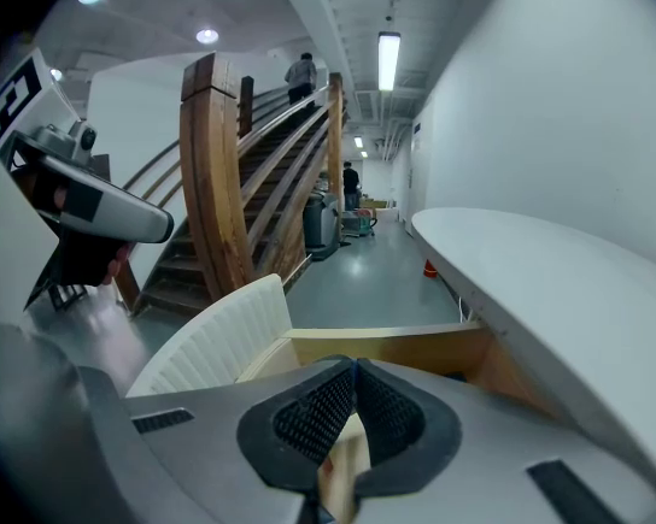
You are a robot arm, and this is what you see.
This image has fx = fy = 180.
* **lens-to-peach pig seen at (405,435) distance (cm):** peach pig not visible
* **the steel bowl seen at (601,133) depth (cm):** not visible
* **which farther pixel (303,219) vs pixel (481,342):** pixel (303,219)
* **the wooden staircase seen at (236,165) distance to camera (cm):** 65.7
